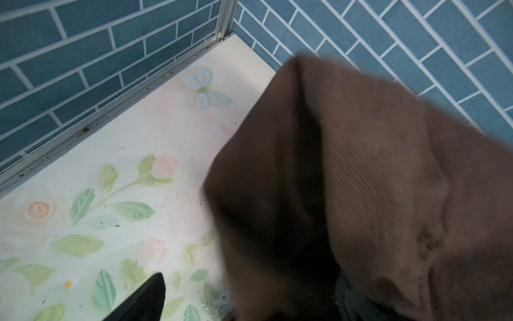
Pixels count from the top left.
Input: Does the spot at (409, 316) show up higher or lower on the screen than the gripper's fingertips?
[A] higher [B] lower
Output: [B]
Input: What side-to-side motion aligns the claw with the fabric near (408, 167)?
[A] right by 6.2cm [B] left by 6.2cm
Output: [A]
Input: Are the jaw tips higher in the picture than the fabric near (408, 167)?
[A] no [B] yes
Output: [A]
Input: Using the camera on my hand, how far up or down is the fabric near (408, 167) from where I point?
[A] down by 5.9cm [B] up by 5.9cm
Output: [B]
